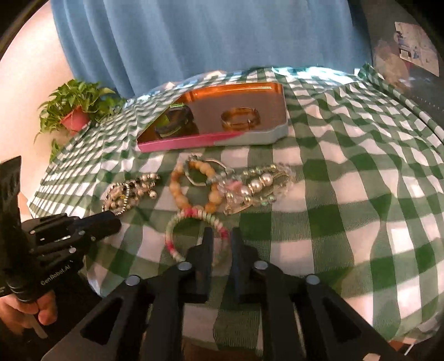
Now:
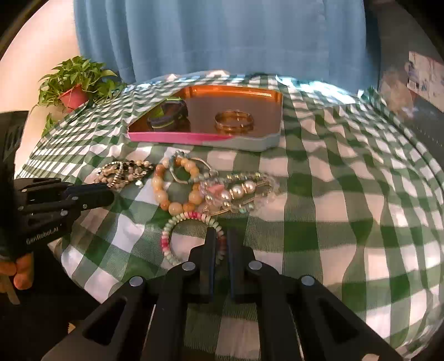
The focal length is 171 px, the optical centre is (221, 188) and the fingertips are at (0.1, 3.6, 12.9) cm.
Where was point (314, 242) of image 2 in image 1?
[339, 225]
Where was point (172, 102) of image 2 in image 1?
[176, 109]
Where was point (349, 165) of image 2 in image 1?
[359, 144]
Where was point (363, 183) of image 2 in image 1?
[375, 159]
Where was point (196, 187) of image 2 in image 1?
[215, 187]
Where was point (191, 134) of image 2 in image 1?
[201, 137]
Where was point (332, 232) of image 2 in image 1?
[354, 211]
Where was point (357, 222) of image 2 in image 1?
[376, 199]
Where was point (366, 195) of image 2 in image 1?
[381, 171]
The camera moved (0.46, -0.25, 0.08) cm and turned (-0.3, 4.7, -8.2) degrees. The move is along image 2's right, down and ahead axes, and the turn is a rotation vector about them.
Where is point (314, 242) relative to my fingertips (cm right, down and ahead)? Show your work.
Match in image 1: (339, 225)
Lens distortion: too large to triangulate
Depth ≈ 11.1 cm
Right of the camera ≈ 7.1 cm
Down from the camera ≈ 4.1 cm
Offset = (right, down, depth) − fingertips = (7.1, 4.1, 11.1) − (0.1, 3.6, 12.9) = (7.0, 0.5, -1.8) cm
Between the fingers? no
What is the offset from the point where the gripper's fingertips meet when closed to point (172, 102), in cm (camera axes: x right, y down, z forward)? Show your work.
Match in image 1: (176, 109)
Lens distortion: too large to triangulate
Depth ≈ 25.9 cm
Right of the camera ≈ -8.4 cm
Down from the camera ≈ -14.8 cm
Offset = (right, down, depth) − fingertips = (-8.4, -14.8, 25.9) − (0.1, 3.6, 12.9) = (-8.5, -18.4, 13.0) cm
Between the fingers? no
